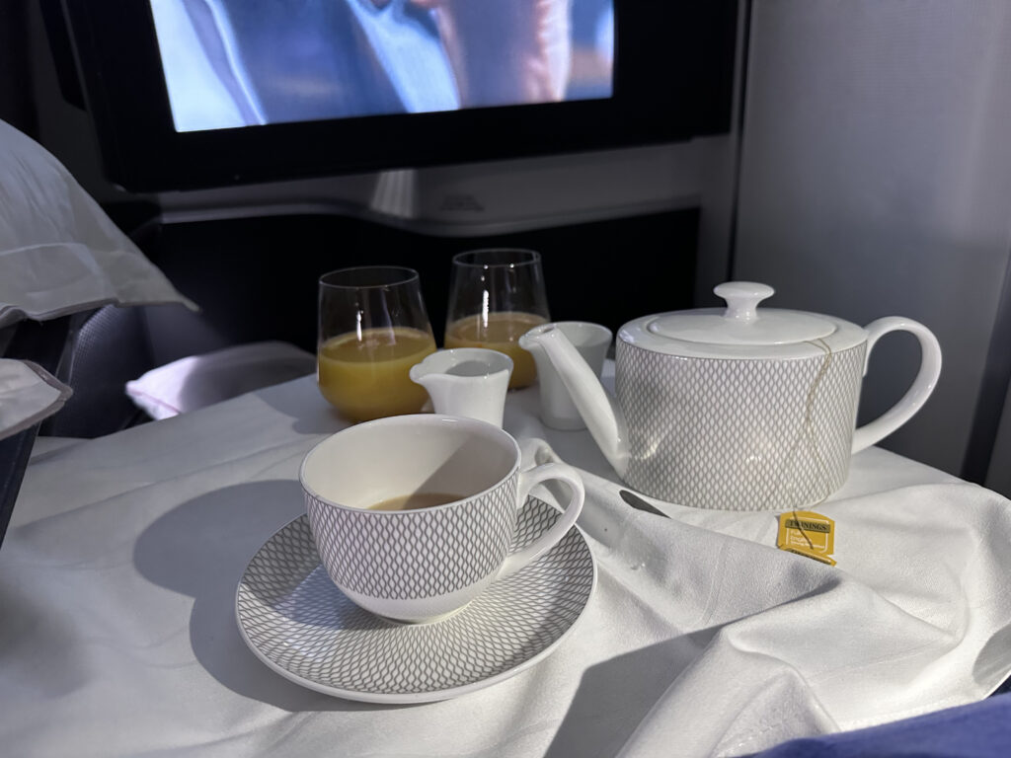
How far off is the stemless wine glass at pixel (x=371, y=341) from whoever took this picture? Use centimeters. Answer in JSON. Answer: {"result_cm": 59.7}
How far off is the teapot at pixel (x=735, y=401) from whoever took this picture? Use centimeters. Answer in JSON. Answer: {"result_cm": 48.2}
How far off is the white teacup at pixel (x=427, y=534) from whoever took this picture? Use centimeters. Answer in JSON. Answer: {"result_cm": 39.0}
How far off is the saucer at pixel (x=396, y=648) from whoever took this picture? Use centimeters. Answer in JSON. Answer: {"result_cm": 40.5}
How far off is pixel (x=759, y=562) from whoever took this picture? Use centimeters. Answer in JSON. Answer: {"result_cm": 44.3}
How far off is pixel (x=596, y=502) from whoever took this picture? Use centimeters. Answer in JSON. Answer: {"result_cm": 50.2}
